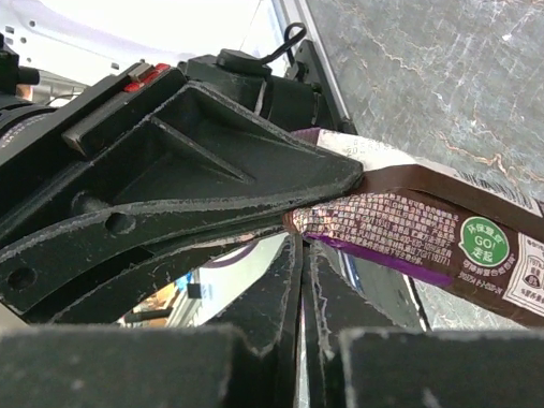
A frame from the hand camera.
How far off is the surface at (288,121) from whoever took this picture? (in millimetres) 477
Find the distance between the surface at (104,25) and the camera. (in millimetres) 734
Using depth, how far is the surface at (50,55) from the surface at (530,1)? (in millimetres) 411
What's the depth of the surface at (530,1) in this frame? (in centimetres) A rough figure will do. 27
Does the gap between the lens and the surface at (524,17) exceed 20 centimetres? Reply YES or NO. YES
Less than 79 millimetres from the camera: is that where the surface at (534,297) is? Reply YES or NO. NO
